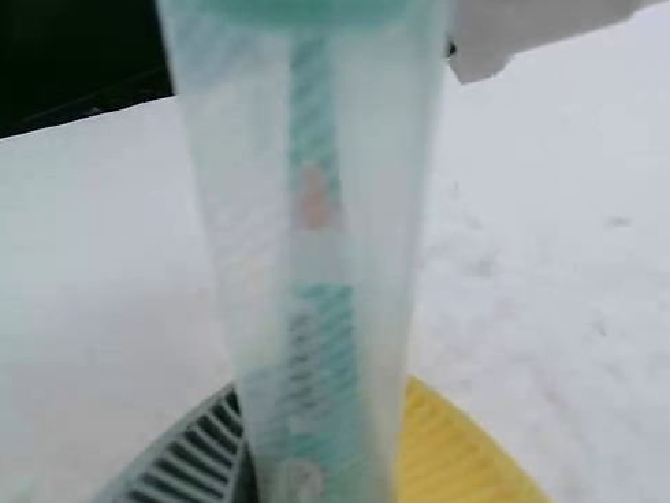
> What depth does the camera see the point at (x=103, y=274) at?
33.7 centimeters.
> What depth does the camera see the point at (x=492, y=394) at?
26.7 centimeters.
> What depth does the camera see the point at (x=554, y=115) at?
42.6 centimeters.
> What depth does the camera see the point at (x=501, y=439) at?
25.1 centimeters.
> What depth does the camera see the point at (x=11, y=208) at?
38.3 centimeters.
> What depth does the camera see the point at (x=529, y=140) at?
40.5 centimeters.
